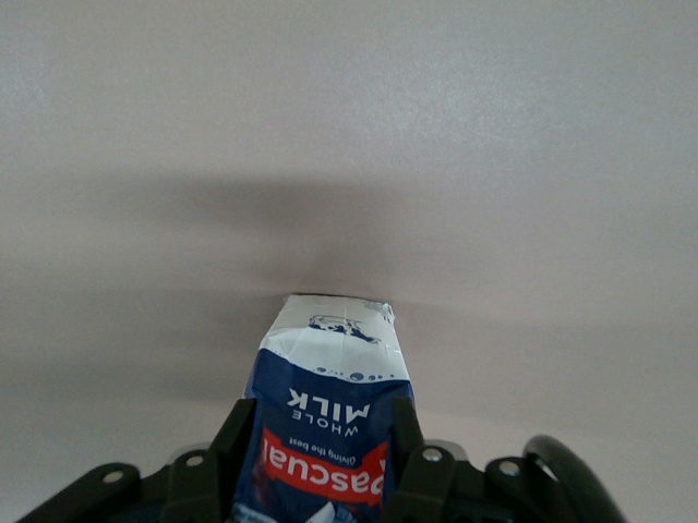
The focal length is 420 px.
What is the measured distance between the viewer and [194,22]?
0.806 ft

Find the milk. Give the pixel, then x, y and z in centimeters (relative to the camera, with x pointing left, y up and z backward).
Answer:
(327,414), at (0.7, -4.7, -13.1)

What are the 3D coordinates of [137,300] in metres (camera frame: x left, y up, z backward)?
(0.148, -0.026, -0.291)

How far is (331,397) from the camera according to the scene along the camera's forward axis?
0.449 feet

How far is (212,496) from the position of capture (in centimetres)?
9.4

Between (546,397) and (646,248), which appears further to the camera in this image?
(546,397)

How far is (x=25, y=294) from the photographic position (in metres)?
0.29

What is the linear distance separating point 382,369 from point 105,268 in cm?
22.6

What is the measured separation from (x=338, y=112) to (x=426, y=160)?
0.203 ft

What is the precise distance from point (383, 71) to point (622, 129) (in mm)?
151

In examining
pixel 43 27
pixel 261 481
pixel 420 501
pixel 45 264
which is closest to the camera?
pixel 420 501

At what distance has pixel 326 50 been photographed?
0.815 feet

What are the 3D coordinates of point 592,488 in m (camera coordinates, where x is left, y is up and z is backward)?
(-0.055, -0.051, -0.095)

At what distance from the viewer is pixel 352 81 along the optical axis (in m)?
0.25

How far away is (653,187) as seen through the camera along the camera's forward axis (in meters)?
0.27

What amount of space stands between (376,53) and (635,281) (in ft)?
0.74

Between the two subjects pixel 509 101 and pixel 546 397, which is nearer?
pixel 509 101

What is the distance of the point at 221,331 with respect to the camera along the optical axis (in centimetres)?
29.6
